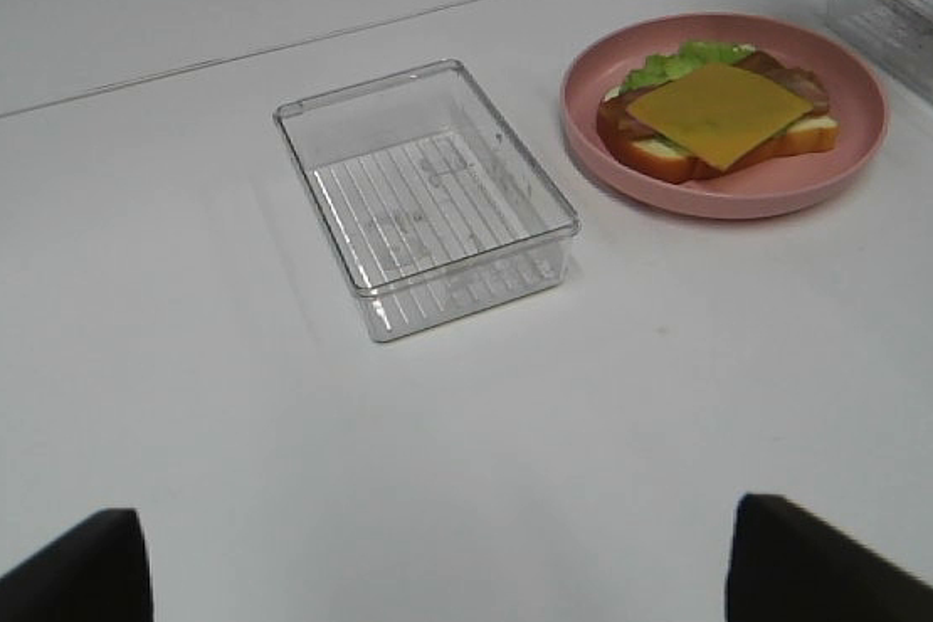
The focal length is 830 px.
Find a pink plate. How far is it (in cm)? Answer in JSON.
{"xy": [790, 184], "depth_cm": 53.1}
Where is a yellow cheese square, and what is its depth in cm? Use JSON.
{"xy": [718, 110], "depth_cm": 53.9}
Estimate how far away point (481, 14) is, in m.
0.703
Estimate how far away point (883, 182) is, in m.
0.534
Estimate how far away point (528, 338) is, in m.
0.468
